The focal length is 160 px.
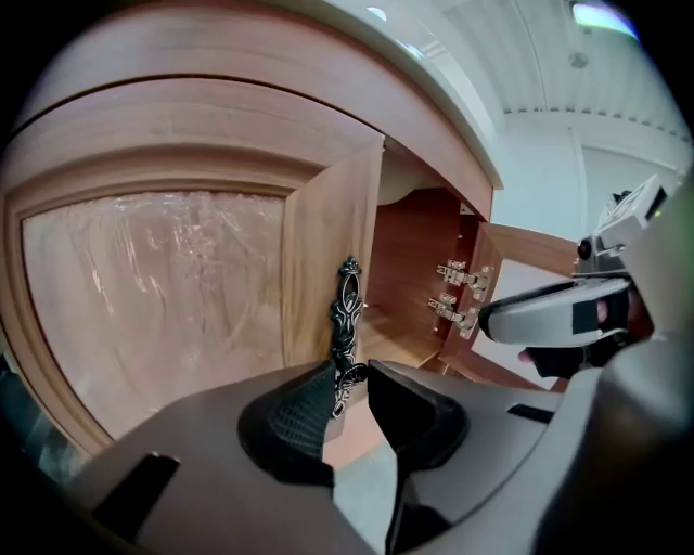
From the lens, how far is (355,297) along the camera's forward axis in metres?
0.100

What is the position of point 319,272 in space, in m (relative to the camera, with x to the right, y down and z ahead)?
(-0.019, -0.004, 0.101)

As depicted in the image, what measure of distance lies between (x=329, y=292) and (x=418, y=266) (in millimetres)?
325

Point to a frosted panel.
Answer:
(162,304)

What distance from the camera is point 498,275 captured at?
0.714 ft

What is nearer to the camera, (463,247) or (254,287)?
(254,287)

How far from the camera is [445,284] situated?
317 millimetres

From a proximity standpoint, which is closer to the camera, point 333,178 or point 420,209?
point 333,178

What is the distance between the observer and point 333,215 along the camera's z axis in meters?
0.091

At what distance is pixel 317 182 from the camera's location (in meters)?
0.079

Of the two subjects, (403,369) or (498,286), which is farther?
(498,286)

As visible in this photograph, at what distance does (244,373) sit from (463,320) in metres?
0.337

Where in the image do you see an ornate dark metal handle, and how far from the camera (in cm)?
(348, 309), 10.0 cm

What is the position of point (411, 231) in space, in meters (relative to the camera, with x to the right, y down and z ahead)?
(0.152, -0.116, 0.378)

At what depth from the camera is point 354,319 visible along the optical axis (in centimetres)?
10.1

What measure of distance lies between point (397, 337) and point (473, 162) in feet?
1.083

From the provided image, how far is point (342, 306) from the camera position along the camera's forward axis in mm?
98

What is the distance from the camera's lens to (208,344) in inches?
2.52

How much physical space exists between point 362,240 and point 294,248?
4.4cm
